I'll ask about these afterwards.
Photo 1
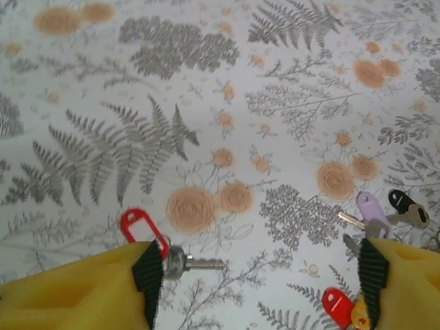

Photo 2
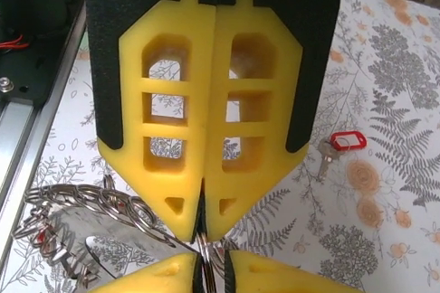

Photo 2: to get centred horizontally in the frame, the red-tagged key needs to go left.
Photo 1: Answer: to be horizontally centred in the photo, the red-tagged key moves left.
